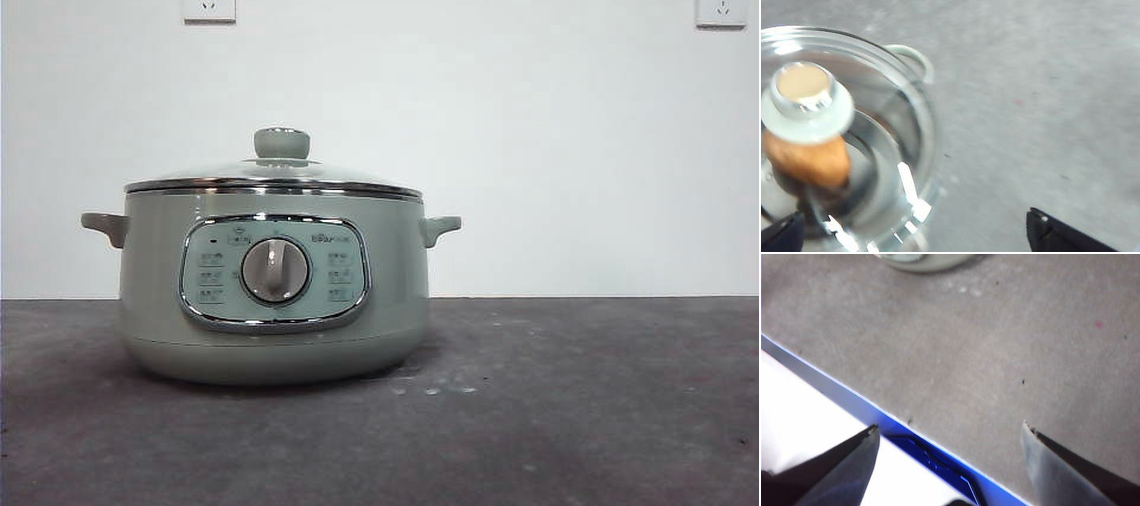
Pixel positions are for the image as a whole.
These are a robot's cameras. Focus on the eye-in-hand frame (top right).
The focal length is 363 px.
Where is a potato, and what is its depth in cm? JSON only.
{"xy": [807, 160], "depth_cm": 34.2}
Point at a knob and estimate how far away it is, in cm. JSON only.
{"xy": [805, 101], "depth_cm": 26.4}
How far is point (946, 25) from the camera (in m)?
0.616
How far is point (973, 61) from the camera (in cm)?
58.5
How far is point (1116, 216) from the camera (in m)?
0.481
